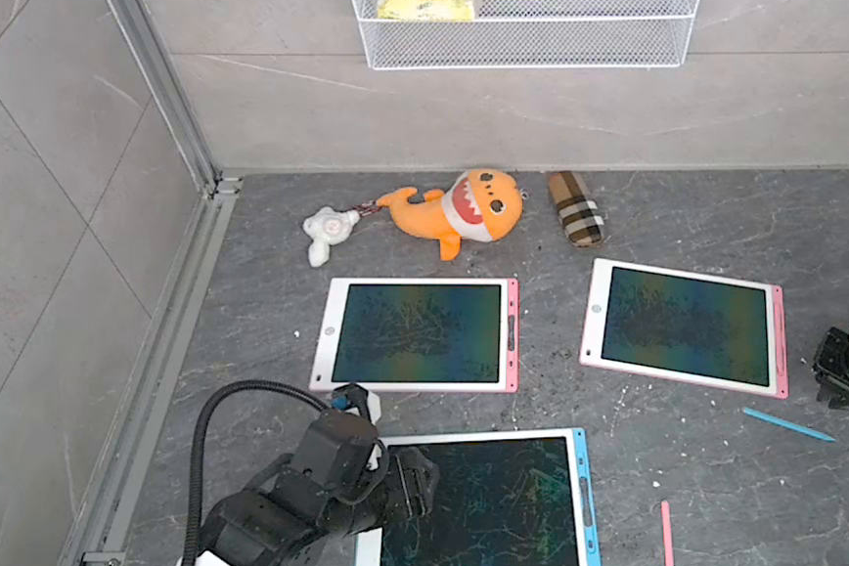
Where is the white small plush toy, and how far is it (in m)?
(326, 227), 1.099 m
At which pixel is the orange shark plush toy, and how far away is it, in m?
(483, 205), 1.073 m
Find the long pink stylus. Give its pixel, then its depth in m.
(671, 554), 0.834 m
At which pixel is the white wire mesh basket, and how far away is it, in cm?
(460, 0), 88.1 cm
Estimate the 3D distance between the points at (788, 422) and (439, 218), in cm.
56.5
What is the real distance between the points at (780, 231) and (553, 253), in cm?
37.2
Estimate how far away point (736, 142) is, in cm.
122.0
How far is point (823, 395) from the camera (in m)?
0.872
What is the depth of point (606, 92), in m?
1.141
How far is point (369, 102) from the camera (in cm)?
114.3
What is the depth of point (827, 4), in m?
1.021
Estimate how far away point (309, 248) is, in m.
1.106
